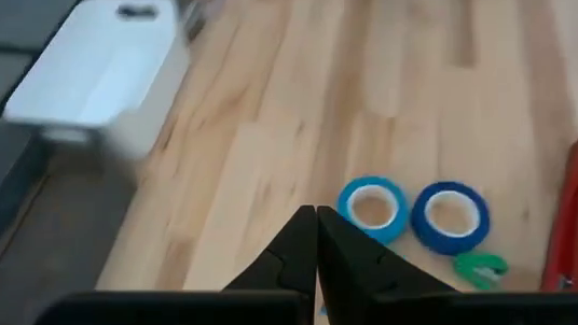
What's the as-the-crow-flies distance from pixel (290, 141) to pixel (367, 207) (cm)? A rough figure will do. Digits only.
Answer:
11
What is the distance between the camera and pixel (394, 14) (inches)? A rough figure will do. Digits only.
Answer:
18
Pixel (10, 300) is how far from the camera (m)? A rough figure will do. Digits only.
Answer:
0.34
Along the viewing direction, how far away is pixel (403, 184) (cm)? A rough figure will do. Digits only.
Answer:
35
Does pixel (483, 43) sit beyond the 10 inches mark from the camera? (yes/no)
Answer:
Yes.
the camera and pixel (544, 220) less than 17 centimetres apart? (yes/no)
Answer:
No.
